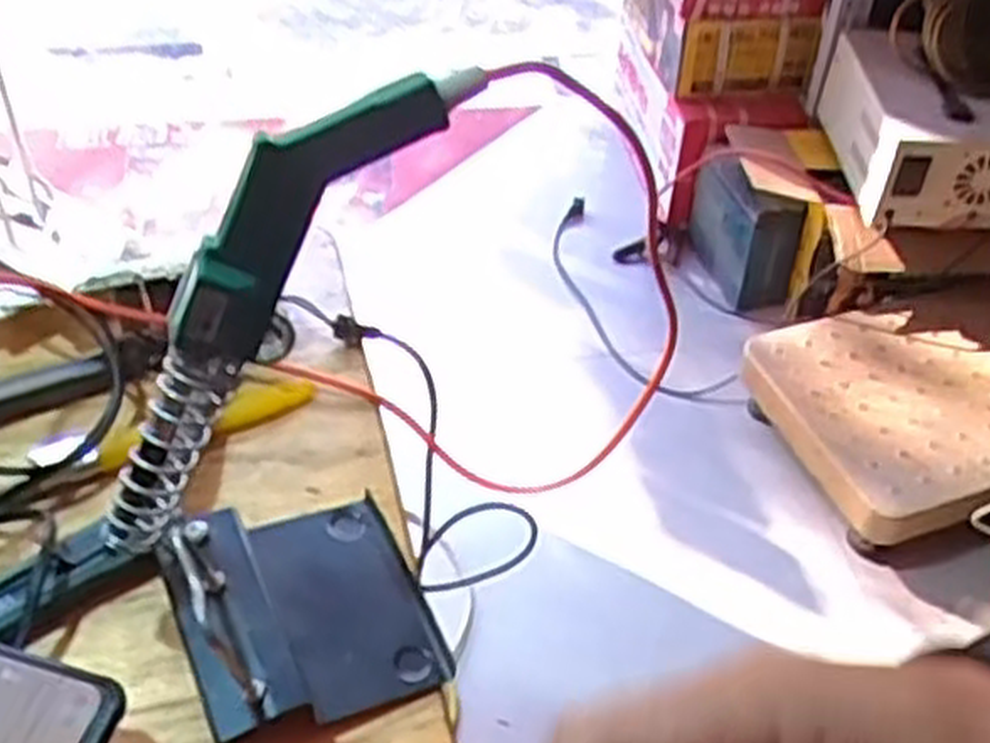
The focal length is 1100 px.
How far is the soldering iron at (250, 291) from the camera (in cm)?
41.4
